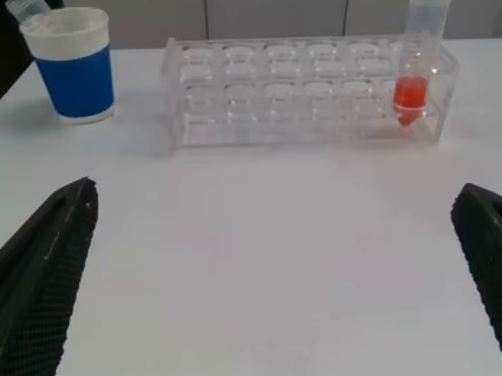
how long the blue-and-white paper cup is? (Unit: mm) 107
